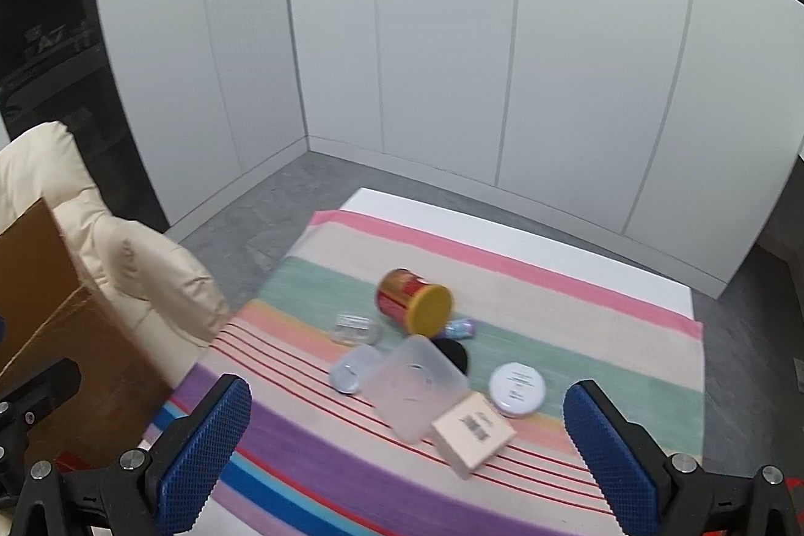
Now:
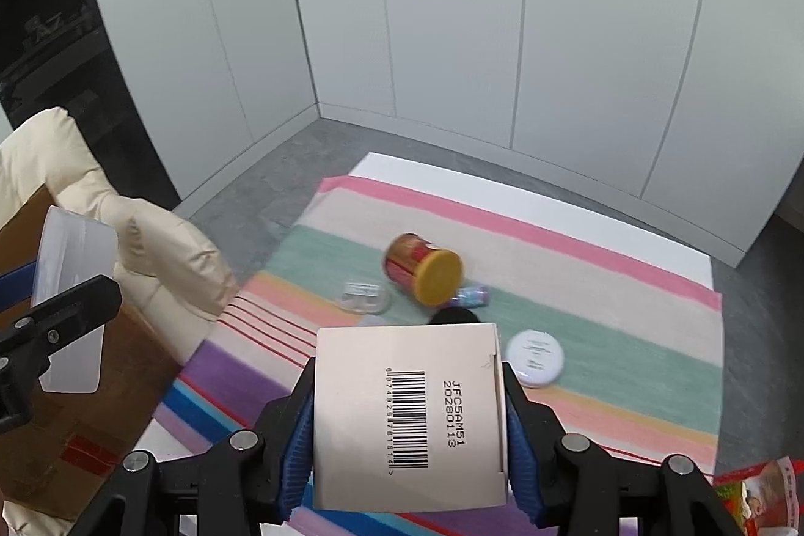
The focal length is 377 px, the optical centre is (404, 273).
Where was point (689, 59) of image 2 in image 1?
[673, 97]
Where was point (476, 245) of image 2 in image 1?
[465, 280]
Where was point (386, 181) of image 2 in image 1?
[377, 217]
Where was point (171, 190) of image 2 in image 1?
[160, 215]
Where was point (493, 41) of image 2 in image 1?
[483, 80]
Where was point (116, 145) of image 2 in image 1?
[109, 165]
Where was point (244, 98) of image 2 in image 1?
[237, 127]
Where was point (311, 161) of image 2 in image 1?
[300, 193]
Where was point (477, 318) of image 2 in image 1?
[465, 350]
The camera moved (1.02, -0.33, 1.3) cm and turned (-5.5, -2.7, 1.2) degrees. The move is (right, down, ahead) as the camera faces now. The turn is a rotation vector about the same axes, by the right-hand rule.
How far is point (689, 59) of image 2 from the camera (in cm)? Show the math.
Same point in image 1: (673, 97)
Lens distortion: too large to triangulate
Estimated depth ≈ 62.8 cm
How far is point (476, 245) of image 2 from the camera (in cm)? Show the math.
Same point in image 1: (465, 280)
Lens distortion: small
With the camera's turn undone = (465, 280) rotated by (5.5, 2.7, -1.2) degrees = (483, 242)
Disparity in x = 483 − 476 = 7 px, too small to triangulate
Estimated depth ≈ 43.9 cm
